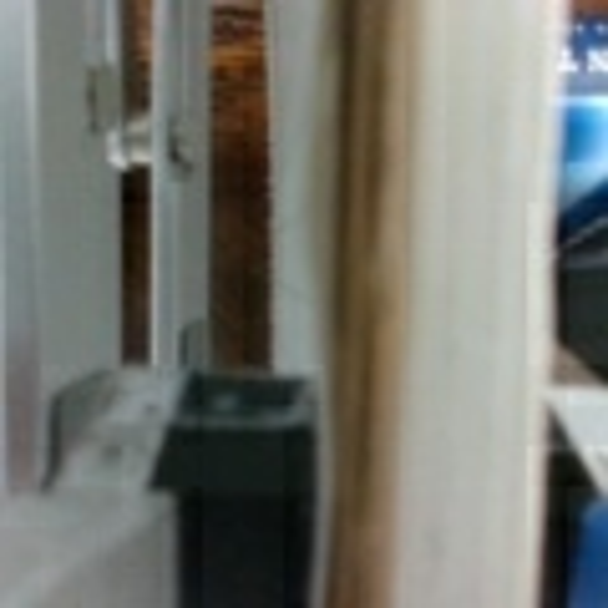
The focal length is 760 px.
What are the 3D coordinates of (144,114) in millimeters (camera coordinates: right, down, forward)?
(-28, -32, 116)

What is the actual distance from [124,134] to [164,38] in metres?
0.015

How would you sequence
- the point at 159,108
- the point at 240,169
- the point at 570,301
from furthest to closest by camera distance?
the point at 570,301 → the point at 240,169 → the point at 159,108

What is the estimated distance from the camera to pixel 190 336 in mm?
124

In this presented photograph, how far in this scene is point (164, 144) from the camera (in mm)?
112

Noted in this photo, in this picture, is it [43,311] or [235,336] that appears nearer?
[43,311]

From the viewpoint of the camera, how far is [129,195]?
1.101 ft

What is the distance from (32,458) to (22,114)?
0.029 meters

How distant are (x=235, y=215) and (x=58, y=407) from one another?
296 mm

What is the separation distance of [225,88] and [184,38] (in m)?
0.147

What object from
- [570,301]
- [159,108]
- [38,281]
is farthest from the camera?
[570,301]

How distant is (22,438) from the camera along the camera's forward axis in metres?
0.068

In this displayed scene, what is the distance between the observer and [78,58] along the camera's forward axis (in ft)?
0.246

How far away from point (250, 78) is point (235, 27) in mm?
19

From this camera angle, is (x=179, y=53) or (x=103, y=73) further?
(x=179, y=53)

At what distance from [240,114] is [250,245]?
3.54 inches

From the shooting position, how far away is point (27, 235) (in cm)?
6.6

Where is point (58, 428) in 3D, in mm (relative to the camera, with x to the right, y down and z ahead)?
(-24, 9, 68)

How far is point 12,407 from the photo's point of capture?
0.220 feet

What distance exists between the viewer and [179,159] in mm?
117

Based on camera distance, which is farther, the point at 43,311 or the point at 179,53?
the point at 179,53

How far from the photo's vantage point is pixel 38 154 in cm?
6.6

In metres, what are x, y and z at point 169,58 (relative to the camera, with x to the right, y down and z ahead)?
(-0.023, -0.039, 0.113)
